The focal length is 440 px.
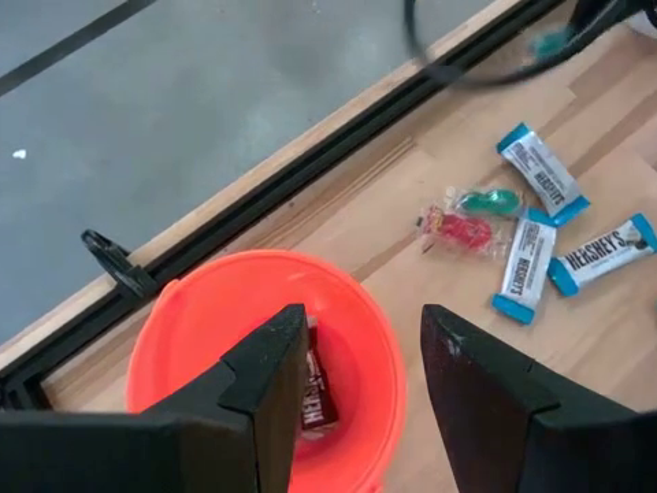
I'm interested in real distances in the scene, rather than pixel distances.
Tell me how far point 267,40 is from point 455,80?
127.4cm

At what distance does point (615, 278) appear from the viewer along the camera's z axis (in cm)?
35.2

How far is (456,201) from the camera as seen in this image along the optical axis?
379 mm

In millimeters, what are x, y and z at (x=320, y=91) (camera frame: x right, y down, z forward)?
(-24, -504, 1441)

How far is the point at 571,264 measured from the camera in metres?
0.349

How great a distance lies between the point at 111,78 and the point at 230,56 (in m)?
0.415

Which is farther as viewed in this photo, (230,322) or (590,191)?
(590,191)

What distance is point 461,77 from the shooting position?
41.7cm

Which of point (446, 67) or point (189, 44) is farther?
point (189, 44)

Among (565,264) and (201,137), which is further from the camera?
(201,137)

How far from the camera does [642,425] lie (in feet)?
0.137

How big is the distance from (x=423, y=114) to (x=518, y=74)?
98 millimetres

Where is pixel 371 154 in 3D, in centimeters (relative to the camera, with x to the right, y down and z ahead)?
(3.9, -8.3, 39.8)

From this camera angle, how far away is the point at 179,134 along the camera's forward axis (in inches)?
55.95

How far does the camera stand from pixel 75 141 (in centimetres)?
143.8

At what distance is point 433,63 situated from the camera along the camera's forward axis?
406 mm

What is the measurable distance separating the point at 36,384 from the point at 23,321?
1.134 metres

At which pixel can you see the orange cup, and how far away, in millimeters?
[169,377], 267 millimeters
